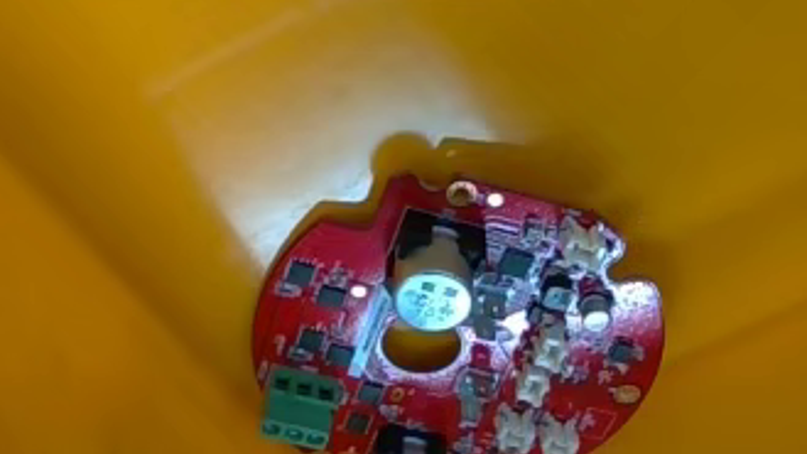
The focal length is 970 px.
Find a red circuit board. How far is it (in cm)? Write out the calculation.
Location: (334, 303)
Endpoints: (260, 301), (657, 362)
Size in the image = √((657 - 260)² + (362 - 301)²) = 402 px
True size ≈ 8.9 cm
Depth = focal length × true size / size in the image = 970 × 8.9 / 402 = 21.5 cm
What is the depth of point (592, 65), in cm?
19.0
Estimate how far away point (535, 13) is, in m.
0.182
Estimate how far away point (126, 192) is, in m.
0.191
